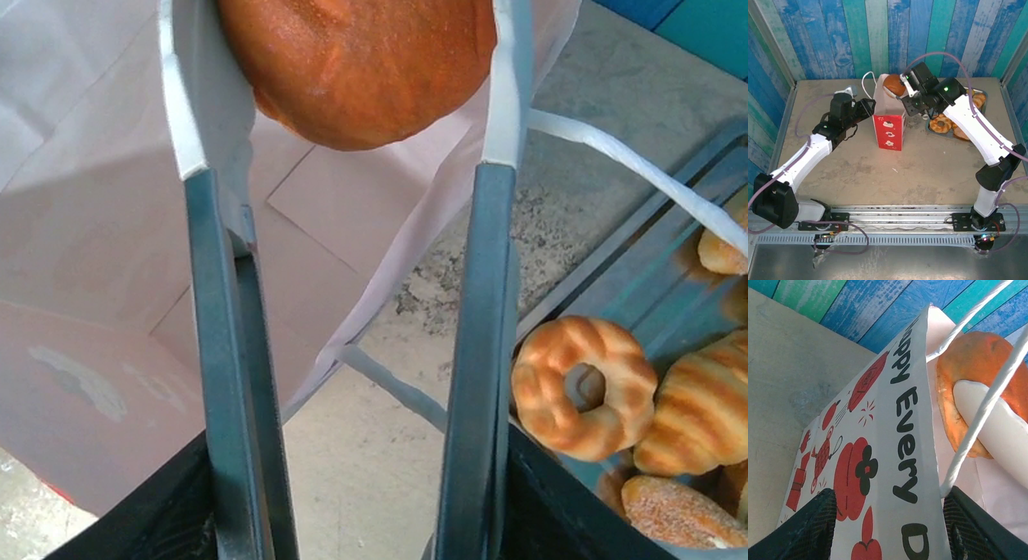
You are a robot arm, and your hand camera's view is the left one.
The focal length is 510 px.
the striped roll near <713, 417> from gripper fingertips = 36 cm
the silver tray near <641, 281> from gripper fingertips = 39 cm
